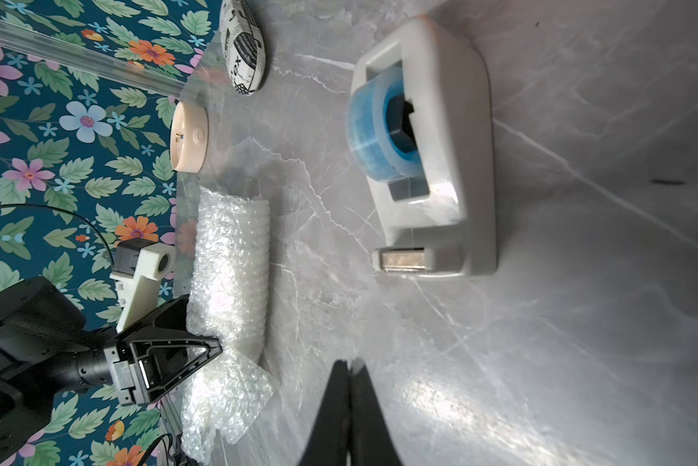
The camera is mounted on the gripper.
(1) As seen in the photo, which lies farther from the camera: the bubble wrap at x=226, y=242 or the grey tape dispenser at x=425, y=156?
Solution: the bubble wrap
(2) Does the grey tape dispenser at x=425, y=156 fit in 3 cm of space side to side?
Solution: nope
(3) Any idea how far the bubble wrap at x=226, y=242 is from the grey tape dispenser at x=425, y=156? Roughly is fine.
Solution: approx. 20 cm
